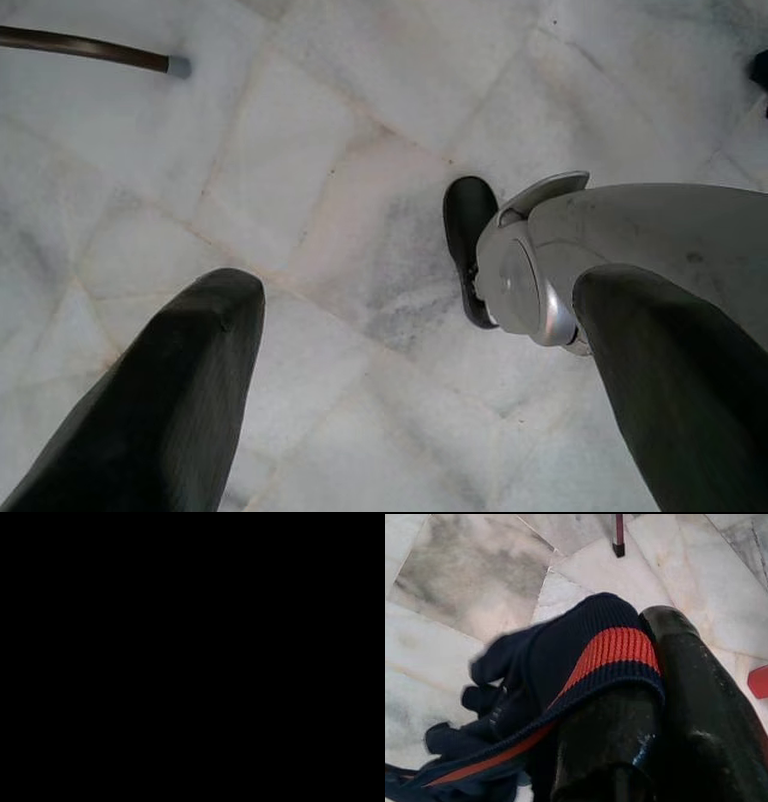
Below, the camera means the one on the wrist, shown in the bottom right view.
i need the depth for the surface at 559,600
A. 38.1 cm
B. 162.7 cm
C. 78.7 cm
C
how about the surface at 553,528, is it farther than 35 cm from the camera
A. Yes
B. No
A
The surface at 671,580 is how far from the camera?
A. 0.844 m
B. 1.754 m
A
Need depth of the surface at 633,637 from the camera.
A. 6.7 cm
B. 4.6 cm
A
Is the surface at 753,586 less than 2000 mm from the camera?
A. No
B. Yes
B
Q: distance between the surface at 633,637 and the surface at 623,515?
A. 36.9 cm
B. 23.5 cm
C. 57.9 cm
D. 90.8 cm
D
